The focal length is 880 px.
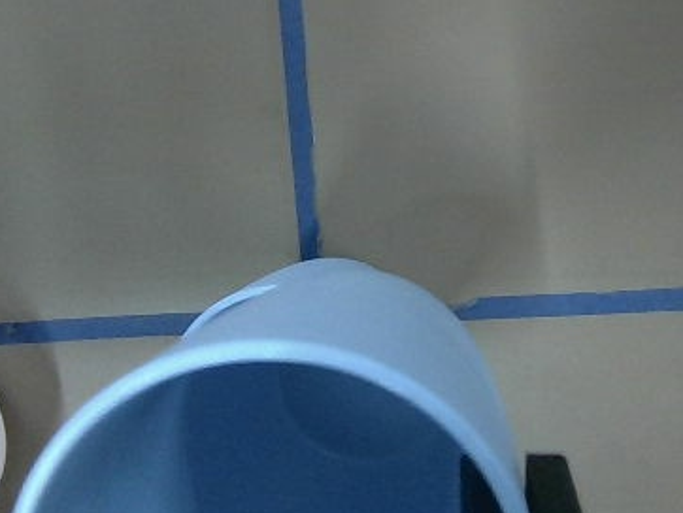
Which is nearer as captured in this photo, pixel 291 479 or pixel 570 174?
pixel 291 479

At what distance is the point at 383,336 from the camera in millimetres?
181

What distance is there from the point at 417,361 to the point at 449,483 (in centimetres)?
7.5

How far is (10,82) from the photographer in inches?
15.54

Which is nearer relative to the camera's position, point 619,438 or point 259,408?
point 259,408

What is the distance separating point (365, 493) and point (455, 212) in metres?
0.16

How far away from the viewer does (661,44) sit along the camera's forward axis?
1.111 feet

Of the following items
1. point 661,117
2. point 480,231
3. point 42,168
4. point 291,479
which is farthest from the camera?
point 42,168

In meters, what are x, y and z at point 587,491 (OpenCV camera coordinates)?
(0.108, 0.103, 0.383)

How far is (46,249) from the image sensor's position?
40.8 centimetres

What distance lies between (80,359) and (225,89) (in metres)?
0.14

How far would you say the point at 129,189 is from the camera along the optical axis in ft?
1.29

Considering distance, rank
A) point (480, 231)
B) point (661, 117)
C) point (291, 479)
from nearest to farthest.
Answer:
point (291, 479), point (661, 117), point (480, 231)

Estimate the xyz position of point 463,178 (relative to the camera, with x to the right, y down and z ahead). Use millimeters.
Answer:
(51, -33, 365)

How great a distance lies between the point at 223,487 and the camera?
22.7cm

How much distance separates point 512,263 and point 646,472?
10.9 cm

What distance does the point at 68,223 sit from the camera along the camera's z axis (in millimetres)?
403

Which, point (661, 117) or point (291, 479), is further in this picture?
point (661, 117)

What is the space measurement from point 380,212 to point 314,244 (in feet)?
0.11

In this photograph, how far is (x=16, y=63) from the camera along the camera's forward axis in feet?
1.29

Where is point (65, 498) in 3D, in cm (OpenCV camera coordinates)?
(-5.1, 4.5, 17.3)

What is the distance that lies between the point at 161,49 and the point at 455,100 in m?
0.13

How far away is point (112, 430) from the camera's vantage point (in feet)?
0.60
